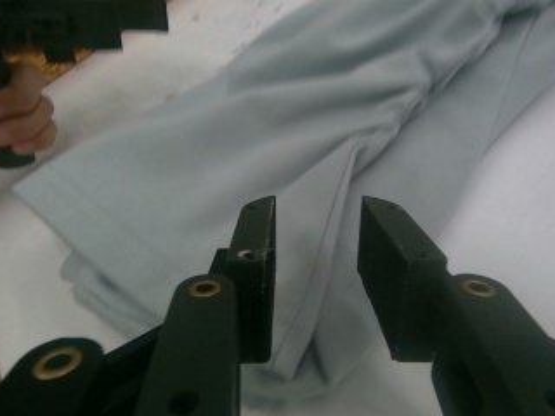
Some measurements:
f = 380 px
From where this photo was taken, how far away is the spot at pixel (503, 28)? A rough figure will do. Spell it out.
nineteen centimetres
What's the distance to the cloth at (306, 130) from the camera position? A rough figure will do. Spell it out.
nineteen centimetres
Let me know the depth of the spot at pixel (87, 281). A rough figure will do. Spell it out.
eighteen centimetres
